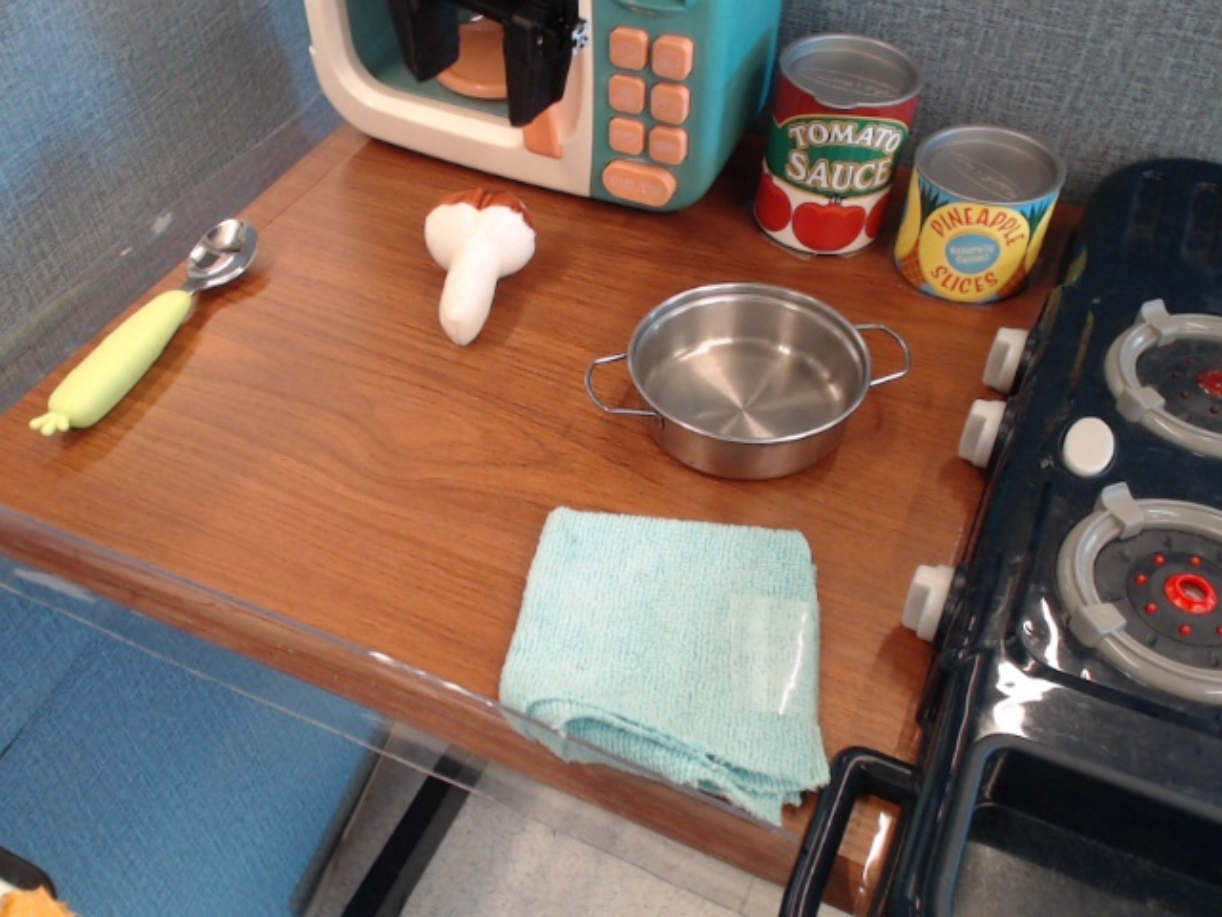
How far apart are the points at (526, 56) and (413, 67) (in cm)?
7.1
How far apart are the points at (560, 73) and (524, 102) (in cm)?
2.3
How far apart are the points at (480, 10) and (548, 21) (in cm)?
3.6
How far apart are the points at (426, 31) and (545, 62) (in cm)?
6.7
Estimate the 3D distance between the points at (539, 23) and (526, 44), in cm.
1.0
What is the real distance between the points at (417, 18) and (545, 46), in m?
0.066
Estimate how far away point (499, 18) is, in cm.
45.1
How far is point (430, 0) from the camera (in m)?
0.475
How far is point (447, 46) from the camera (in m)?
0.497
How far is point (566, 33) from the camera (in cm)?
43.5
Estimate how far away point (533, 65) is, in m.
0.444
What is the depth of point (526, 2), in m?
0.446
